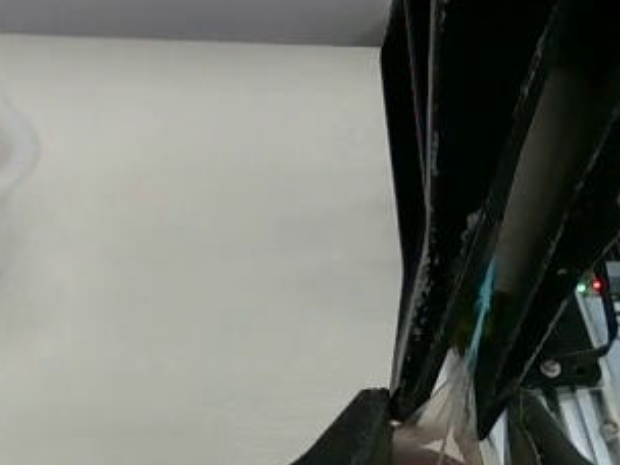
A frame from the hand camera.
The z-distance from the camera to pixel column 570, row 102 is 4.6 inches.
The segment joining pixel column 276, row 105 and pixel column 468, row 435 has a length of 21.2 inches.
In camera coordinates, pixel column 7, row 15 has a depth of 28.1 inches.
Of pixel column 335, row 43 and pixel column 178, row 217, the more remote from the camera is pixel column 335, row 43.
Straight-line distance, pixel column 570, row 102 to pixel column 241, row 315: 16.2 inches.
